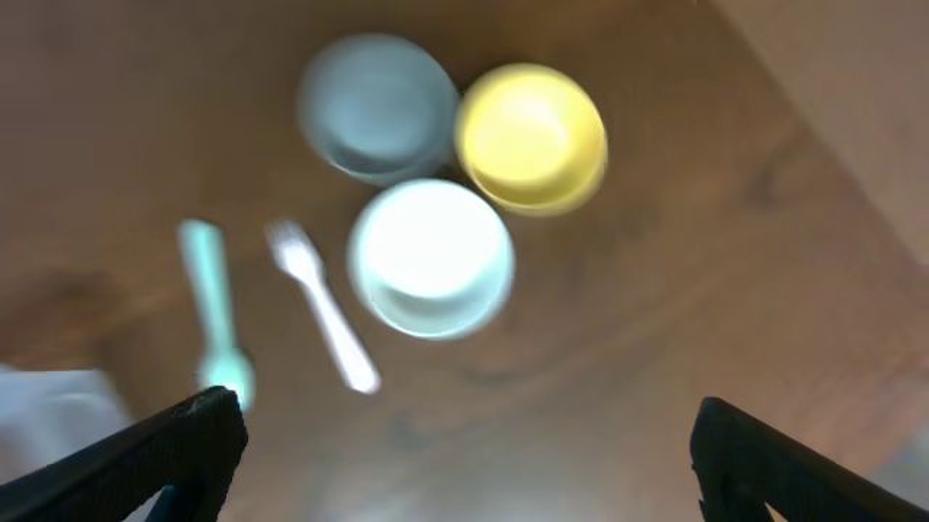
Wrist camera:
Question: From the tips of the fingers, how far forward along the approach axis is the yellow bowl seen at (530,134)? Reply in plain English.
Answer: The approach depth from the fingertips to the yellow bowl seen at (530,134) is about 36.0 cm.

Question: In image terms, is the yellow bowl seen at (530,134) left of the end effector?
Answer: No.

